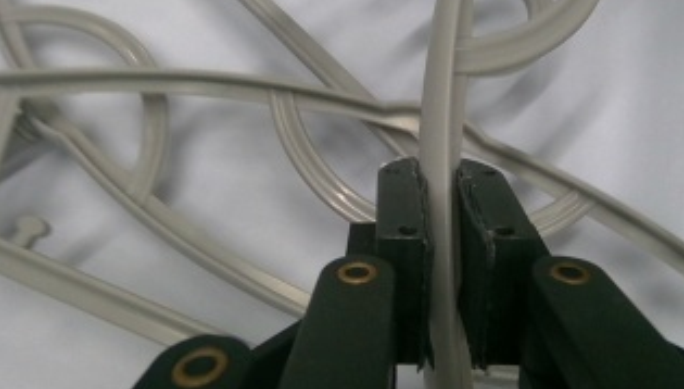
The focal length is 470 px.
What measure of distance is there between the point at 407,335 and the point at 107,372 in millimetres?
130

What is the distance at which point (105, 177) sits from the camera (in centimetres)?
18.4

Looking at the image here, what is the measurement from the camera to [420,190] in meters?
0.10

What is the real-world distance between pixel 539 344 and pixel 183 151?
6.52 inches

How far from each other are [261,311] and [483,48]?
0.381 ft

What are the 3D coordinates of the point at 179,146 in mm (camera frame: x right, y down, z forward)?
(-66, -20, 201)

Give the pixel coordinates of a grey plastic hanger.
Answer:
[448,107]

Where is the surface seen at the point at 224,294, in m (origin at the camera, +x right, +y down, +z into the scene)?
(-0.042, 0.036, 0.176)

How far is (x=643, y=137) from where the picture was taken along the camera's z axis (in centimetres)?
19.0

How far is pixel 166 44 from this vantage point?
0.727ft

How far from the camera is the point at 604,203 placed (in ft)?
0.53

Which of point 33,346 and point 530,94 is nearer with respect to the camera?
point 33,346

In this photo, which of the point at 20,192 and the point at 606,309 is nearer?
the point at 606,309

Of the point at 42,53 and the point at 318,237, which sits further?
the point at 42,53

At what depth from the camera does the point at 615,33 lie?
0.696ft

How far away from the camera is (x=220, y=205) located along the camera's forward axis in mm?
190

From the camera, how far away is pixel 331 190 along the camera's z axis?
0.17m

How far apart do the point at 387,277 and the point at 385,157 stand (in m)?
0.12
